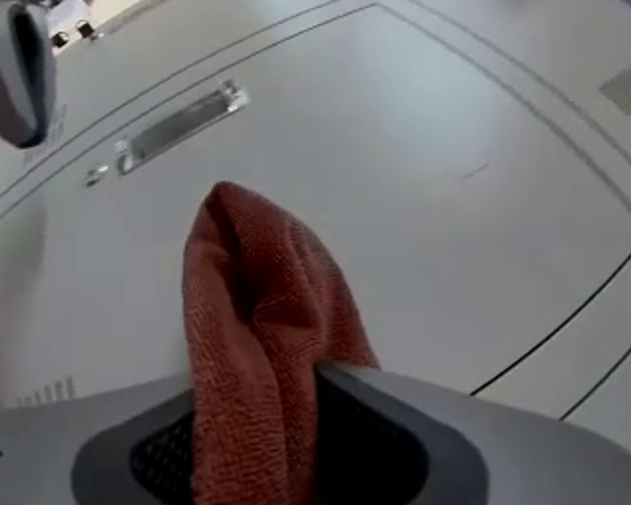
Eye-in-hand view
**quick check: the cloth @ (253, 362) or the spot at (132, 130) closer to cam? If it isn't there, say can't see it.**
The cloth @ (253, 362).

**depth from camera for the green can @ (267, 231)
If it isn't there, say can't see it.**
can't see it

**The spot at (508, 110) and the spot at (170, 382): which one is nearer to the camera?**
The spot at (170, 382).

